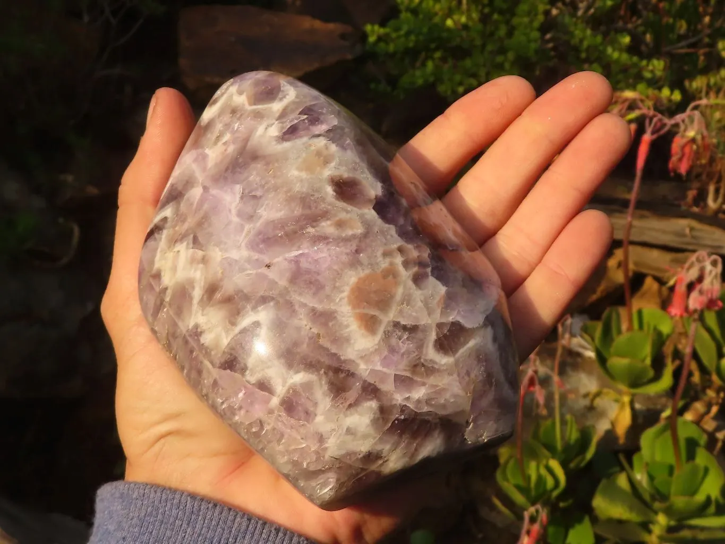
Question: depth of the polished amethyst stone at <324, 297>
Give it in m.
Answer: 0.351

Question: depth of the flower stem at <629, 226>
Give it in m.
Answer: 0.484

Question: depth of the green leafy plant at <631, 357>
Give it in m.
Answer: 0.501

Question: depth of pixel <436, 280>
Give it in m.
Answer: 0.361

Question: depth of pixel <194, 317>
Give it in m.
Answer: 0.362

Question: depth of pixel <293, 229>
Give it in m.
Answer: 0.358

